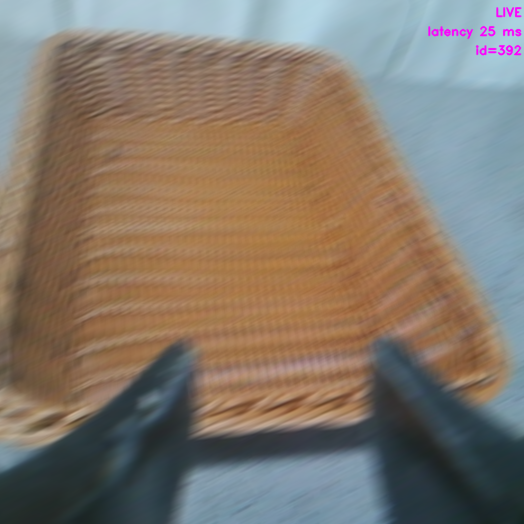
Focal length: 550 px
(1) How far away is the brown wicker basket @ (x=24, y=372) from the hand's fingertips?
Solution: The brown wicker basket @ (x=24, y=372) is located 16.1 cm from the end effector's fingertips.
